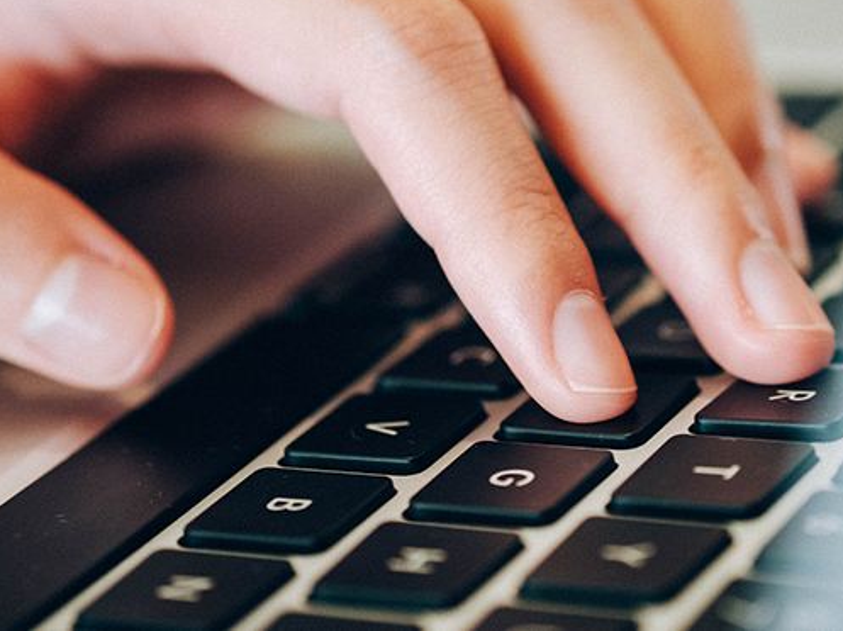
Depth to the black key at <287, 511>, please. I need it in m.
0.150 m
